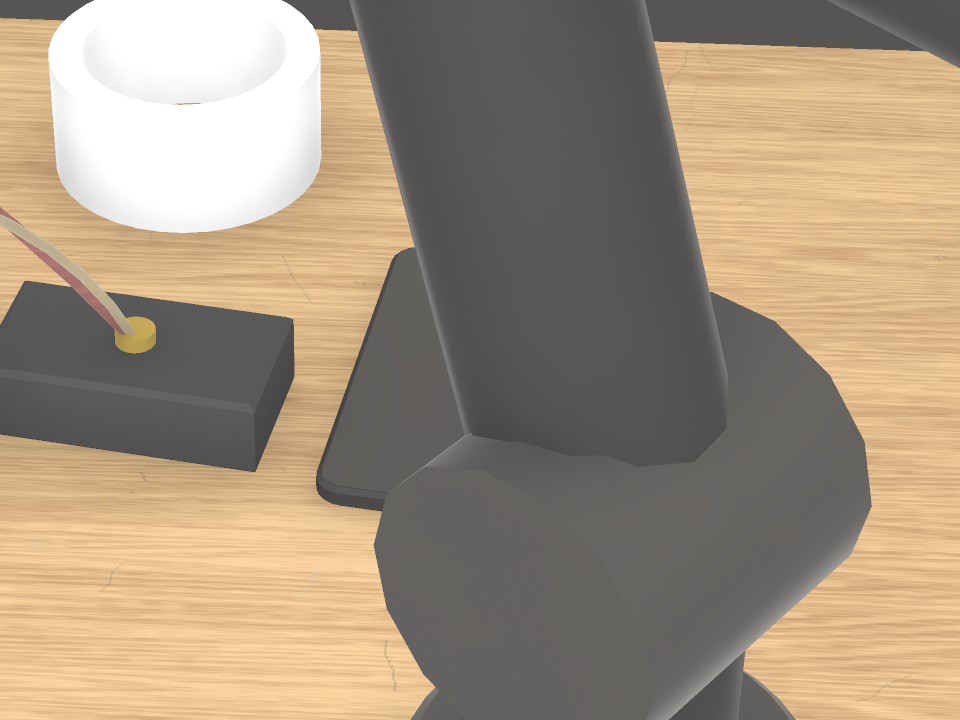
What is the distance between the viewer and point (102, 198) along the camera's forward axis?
43.78 inches

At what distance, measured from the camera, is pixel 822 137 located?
1171 millimetres

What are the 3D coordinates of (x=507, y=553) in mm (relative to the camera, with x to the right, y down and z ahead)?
(7, 48, 754)

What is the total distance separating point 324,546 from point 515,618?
21.8 cm

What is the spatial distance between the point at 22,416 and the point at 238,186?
14.4cm

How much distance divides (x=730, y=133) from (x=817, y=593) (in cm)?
26.7

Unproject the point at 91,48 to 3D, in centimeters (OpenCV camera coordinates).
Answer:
(-14.6, -11.7, 113.4)

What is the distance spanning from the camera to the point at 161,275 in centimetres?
108.9

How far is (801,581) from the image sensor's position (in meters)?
0.79

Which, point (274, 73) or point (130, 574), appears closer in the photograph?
point (130, 574)

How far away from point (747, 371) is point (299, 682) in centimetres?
21.1

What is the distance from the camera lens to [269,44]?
3.762 ft

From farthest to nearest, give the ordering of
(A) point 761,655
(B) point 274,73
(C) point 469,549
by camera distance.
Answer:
(B) point 274,73
(A) point 761,655
(C) point 469,549

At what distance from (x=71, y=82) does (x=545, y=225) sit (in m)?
0.42

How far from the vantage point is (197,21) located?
1.16 metres

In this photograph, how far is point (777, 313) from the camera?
1.08m

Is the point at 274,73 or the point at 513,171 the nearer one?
the point at 513,171

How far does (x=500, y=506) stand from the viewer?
74.7 centimetres

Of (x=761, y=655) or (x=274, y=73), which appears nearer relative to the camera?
(x=761, y=655)

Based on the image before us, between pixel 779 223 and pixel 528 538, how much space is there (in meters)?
0.40

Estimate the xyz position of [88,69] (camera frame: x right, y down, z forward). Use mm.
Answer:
(-147, -109, 1135)

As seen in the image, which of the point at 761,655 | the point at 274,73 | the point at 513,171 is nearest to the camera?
the point at 513,171

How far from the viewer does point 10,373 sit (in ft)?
3.27
